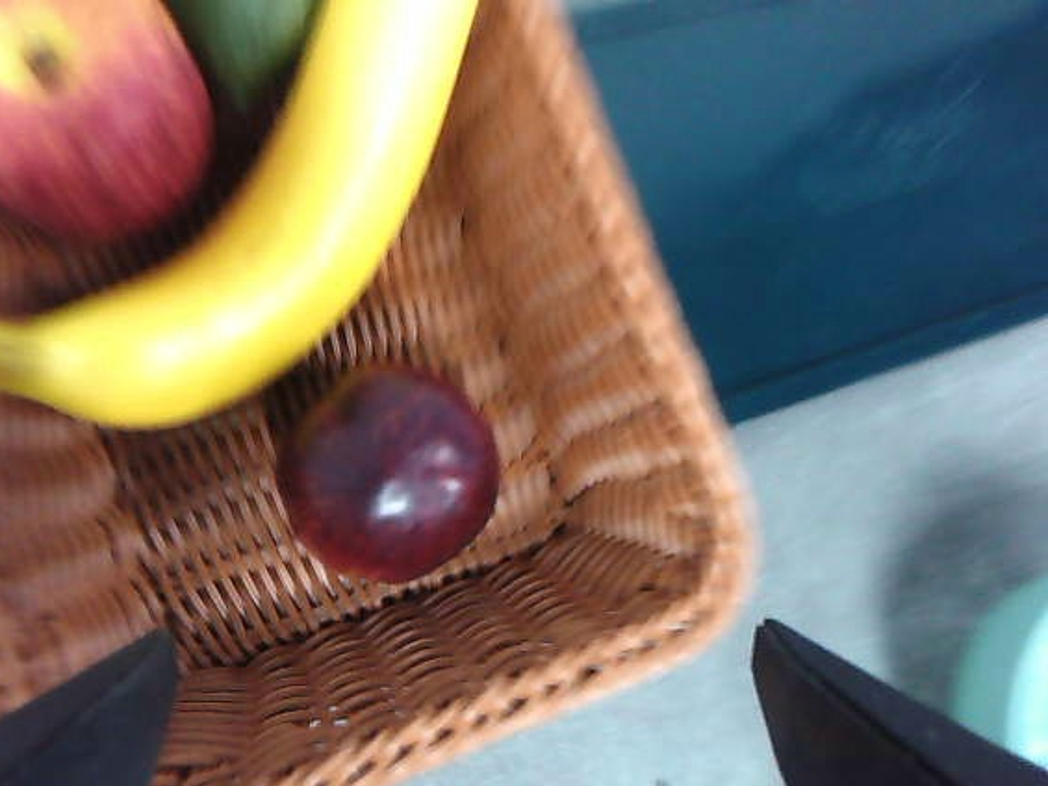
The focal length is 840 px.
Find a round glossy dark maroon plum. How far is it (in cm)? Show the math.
Pixel: (390, 468)
Edges: (311, 550), (468, 403)
Span in the image = √((468 − 311)² + (550 − 403)²) = 215 px
Actual span ≈ 5.7 cm
Distance from the camera = focal length × actual span ÷ span in the image = 840 × 5.7 ÷ 215 = 22.3 cm
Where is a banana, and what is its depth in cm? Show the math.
Pixel: (164, 347)
Edges: (28, 396), (459, 66)
Span in the image = √((459 − 28)² + (396 − 66)²) = 543 px
Actual span ≈ 14.3 cm
Distance from the camera = focal length × actual span ÷ span in the image = 840 × 14.3 ÷ 543 = 22.1 cm
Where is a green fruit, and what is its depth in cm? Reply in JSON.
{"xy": [245, 41], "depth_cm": 23.2}
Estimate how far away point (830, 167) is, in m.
0.31
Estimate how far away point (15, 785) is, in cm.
8.6
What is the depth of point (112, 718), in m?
0.10
